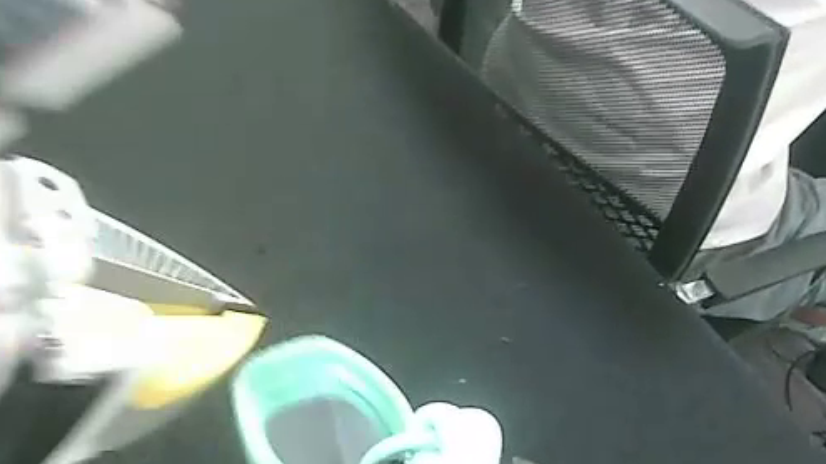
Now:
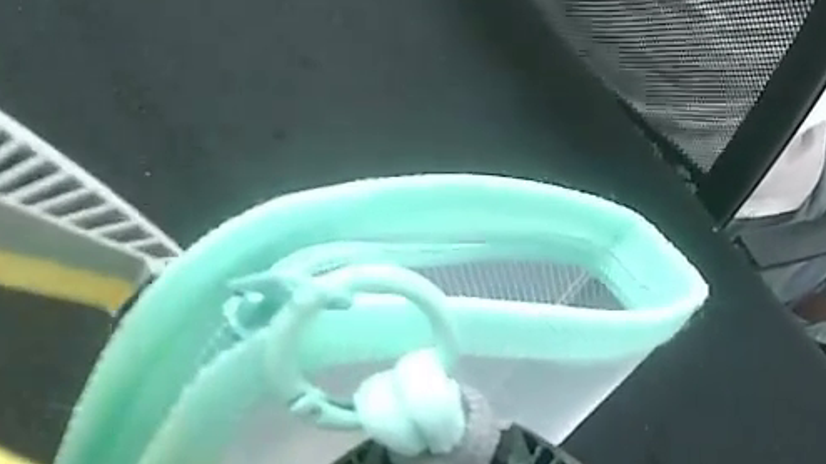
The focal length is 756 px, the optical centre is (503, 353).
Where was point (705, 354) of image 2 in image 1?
[655, 402]
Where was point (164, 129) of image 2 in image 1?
hidden
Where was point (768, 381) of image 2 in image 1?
[716, 419]
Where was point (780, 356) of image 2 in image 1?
[727, 394]
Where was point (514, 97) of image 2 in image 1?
[470, 190]
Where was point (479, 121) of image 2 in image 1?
[440, 217]
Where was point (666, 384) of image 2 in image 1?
[620, 434]
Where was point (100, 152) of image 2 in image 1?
hidden
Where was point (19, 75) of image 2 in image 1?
hidden
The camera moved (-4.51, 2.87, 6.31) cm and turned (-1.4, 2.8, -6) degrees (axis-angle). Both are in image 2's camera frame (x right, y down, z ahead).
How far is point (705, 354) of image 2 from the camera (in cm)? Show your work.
Match in image 1: (655, 402)
Lens distortion: small
With the camera's turn undone = (655, 402) rotated by (1.4, -2.8, 6) degrees = (612, 397)
Shift in x = 612 - 705 = -93 px
Pixels from centre = 612 - 503 = 109 px
Depth = (focal length · move right - pixels from centre · move ahead) / shift = (756 · (-4.51) - 109 · 6.31) / (-93) = (-3409.56 - 687.79) / (-93) = -4097.35 / (-93) = 44.1 cm
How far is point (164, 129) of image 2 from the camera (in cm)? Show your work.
Match in image 1: hidden, so can't triangulate
Estimated depth ≈ 37.7 cm
